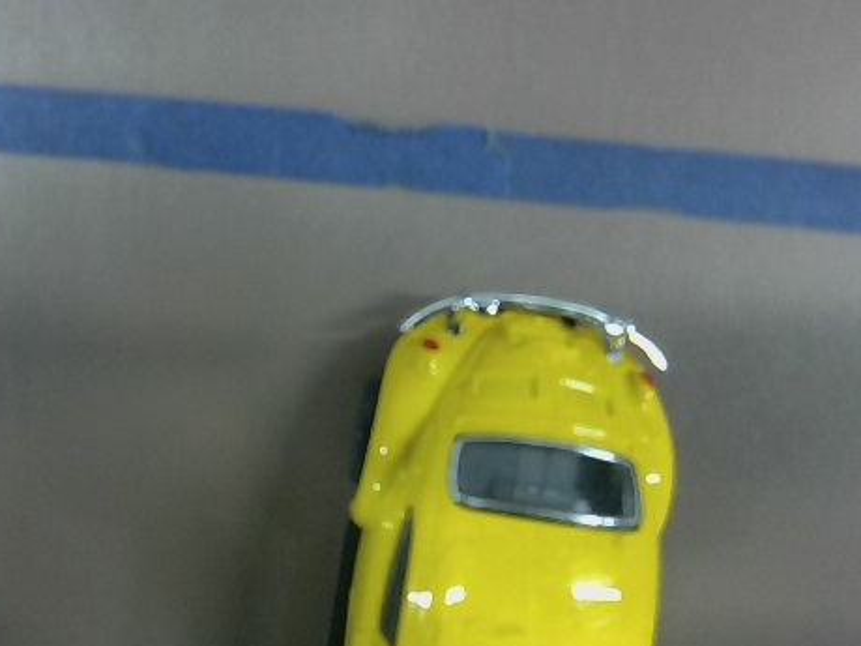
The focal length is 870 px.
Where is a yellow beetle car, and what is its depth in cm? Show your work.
Location: (493, 641)
Edge pixels: (344, 584), (653, 632)
Size in pixels = sqrt((653 - 344)^2 + (632 - 584)^2) = 313 px
Actual size: about 4.4 cm
Depth = focal length * actual size / size in pixels = 870 * 4.4 / 313 = 12.2 cm
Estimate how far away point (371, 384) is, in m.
0.146
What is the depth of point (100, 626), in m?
0.158
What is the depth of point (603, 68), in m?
0.134
